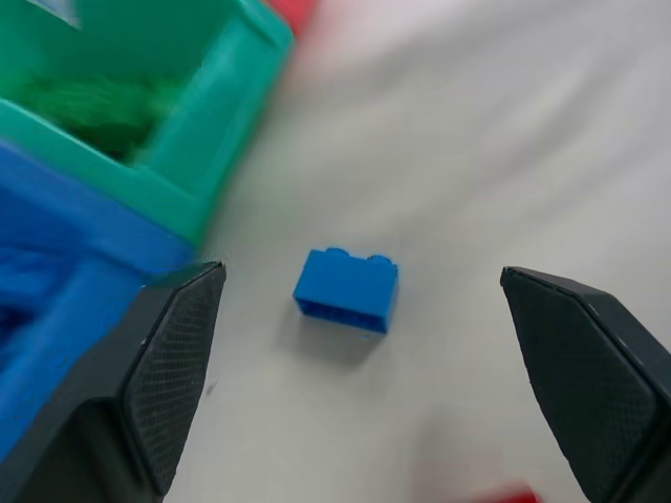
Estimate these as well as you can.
Q: Say how much deeper point [427, 166] sits than point [199, 284].
A: 101mm, approximately.
Q: Find a blue block. Give the pixel, then the depth in millimetres.
A: [347, 290], 146mm
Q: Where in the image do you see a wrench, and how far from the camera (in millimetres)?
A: I can't spot any wrench.
